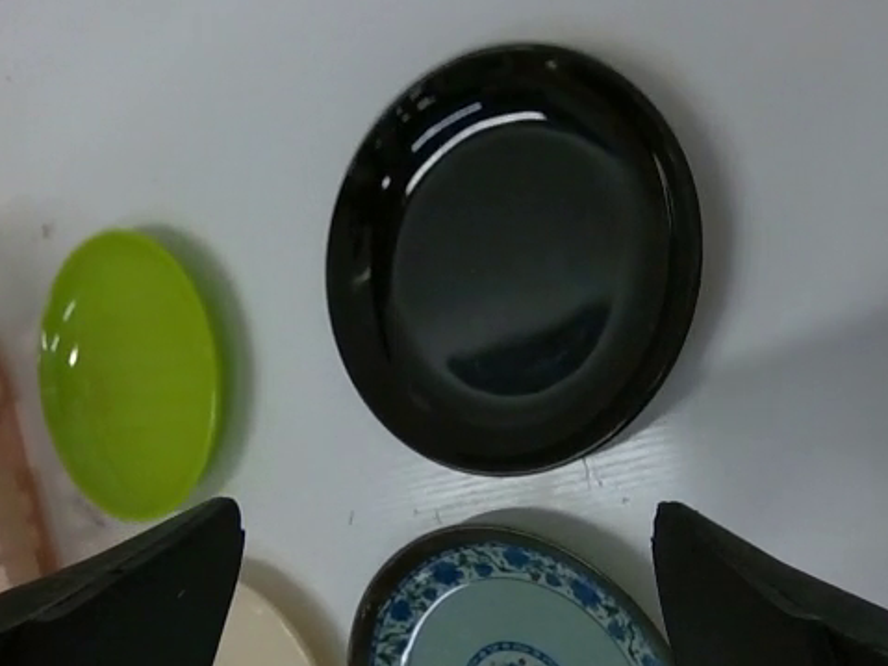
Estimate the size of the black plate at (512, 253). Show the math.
Actual span ≈ 14.6 cm
Edges: (513, 45), (513, 473)
Span in pixels = 473 - 45 = 428 px
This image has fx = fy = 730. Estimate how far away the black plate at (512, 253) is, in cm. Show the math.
Depth = focal length × actual span / span in pixels = 730 × 14.6 / 428 = 24.9 cm
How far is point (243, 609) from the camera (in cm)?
35.8
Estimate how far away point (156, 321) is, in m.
0.373
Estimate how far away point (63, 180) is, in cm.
41.1
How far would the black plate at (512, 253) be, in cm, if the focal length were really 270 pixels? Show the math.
Depth = focal length × actual span / span in pixels = 270 × 14.6 / 428 = 9.2 cm
